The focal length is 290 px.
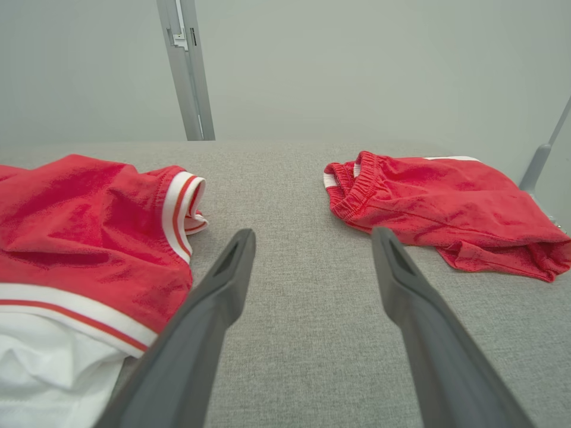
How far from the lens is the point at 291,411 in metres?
0.165

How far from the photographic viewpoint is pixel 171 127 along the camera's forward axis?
0.740m

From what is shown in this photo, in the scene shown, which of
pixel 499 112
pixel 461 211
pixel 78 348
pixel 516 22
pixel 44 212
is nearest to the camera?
pixel 78 348

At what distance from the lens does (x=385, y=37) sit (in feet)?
2.090

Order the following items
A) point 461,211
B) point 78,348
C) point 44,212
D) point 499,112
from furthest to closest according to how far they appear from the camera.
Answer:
1. point 499,112
2. point 461,211
3. point 44,212
4. point 78,348

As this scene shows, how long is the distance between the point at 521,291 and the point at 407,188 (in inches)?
5.00

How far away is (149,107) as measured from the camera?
707 millimetres

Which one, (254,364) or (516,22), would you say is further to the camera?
(516,22)

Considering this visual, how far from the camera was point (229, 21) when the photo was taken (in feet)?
2.017

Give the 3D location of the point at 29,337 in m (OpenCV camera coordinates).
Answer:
(-0.151, 0.073, 0.174)

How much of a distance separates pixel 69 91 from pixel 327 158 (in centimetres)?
64.8

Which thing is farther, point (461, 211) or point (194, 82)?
point (194, 82)

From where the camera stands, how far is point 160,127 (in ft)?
2.424

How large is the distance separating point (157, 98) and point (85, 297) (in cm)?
64.4

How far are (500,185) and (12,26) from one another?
91.5 centimetres

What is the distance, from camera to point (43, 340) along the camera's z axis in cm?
17.2

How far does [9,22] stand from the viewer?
58.3 cm

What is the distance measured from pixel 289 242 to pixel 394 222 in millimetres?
93

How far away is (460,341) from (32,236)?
0.234 meters

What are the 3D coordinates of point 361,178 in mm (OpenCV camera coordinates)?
(69, -32, 263)

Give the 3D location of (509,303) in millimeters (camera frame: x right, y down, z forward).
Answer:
(175, 70, 216)

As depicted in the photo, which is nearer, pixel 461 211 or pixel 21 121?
pixel 461 211

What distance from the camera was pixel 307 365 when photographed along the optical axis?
182 millimetres
